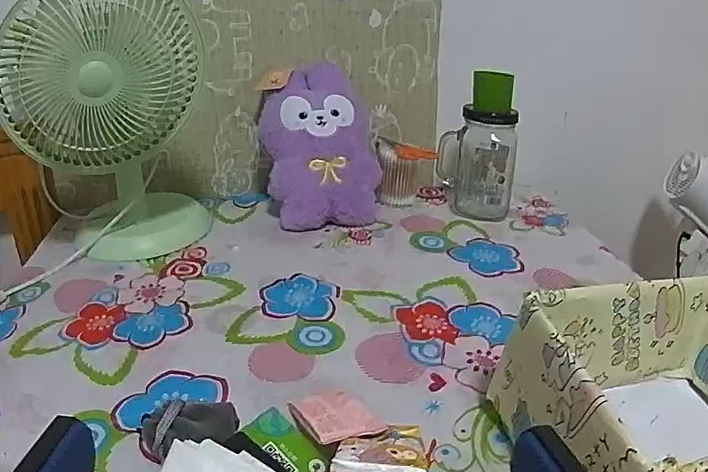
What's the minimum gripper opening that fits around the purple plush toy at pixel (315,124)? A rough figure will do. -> 12 centimeters
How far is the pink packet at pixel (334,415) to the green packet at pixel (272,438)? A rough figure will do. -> 4 centimeters
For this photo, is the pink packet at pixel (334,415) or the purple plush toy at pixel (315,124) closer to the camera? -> the pink packet
